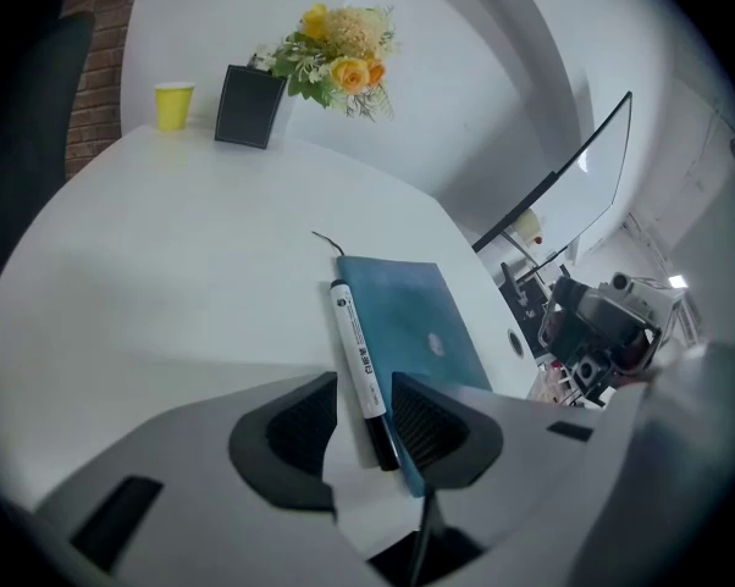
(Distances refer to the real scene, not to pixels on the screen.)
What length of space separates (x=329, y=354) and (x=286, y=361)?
32 millimetres

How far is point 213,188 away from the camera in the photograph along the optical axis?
149mm

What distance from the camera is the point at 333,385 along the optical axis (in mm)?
107

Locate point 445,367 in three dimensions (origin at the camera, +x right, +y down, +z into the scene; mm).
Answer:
(76, 74, 168)

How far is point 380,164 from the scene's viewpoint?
612 millimetres

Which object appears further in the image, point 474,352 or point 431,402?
point 474,352

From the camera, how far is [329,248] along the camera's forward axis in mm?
190

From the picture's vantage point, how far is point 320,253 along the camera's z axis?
18.0 cm

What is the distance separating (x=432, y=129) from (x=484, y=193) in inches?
21.63

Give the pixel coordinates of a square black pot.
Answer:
(248, 108)

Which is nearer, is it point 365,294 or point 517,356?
point 365,294

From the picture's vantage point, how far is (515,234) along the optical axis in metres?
0.71

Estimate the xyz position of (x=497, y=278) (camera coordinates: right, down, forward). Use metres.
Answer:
(1.932, -0.207, 2.407)

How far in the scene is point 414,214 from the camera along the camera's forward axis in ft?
1.26

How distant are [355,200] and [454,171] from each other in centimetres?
72.8

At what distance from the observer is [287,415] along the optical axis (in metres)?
0.07

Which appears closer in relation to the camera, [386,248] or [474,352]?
[474,352]

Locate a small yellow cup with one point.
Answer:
[173,105]

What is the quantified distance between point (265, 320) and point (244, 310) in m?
0.02
